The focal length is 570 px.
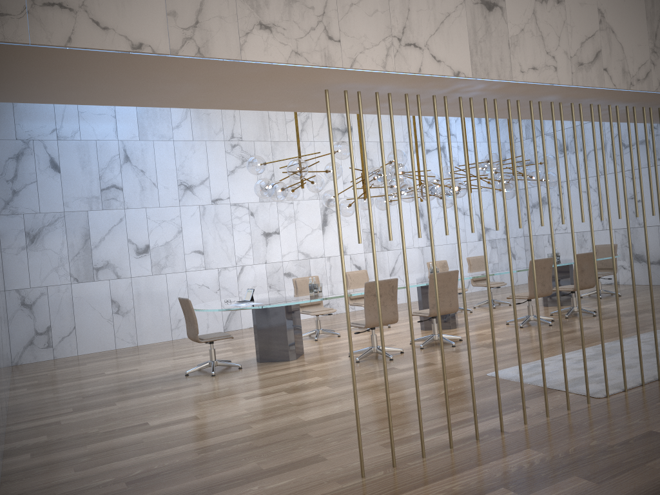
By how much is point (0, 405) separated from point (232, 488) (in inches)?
108

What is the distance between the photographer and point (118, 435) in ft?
16.4

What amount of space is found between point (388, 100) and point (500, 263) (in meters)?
7.67

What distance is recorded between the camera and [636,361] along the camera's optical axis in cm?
574

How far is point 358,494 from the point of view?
3365 mm

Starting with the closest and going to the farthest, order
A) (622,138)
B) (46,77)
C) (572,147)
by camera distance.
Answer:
(46,77) → (622,138) → (572,147)

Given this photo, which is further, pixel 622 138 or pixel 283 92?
pixel 622 138

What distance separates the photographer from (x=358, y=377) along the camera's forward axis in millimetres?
6312

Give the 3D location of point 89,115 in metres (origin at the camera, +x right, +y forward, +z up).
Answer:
(-4.28, 10.16, 2.34)

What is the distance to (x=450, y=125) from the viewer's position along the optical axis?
14.1 m

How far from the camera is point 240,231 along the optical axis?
1139 cm

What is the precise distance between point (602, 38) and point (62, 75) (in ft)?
12.8

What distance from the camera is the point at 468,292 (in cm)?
1414

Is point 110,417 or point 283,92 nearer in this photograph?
point 283,92

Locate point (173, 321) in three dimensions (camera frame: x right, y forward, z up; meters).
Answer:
(-2.94, 10.69, -1.38)

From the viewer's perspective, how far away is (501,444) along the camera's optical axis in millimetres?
3930

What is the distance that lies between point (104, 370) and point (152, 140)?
4.47m

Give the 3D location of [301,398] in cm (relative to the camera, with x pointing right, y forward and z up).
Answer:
(-28, 564, -149)

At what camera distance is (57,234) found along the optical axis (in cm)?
983

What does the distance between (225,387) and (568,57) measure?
4731mm

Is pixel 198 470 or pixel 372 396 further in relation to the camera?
pixel 372 396

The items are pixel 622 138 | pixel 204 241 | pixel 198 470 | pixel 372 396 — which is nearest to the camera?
pixel 198 470

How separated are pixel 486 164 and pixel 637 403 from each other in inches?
205
